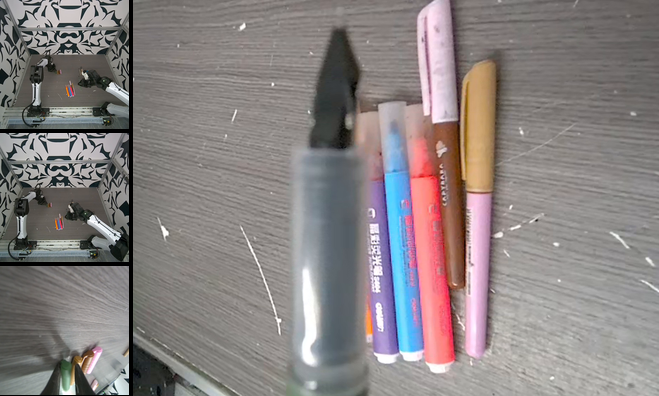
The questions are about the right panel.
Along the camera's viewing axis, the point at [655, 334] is 22.2 centimetres out.
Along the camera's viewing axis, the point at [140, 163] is 39.4 centimetres out.
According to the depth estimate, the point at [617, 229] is 22.5 centimetres from the camera.
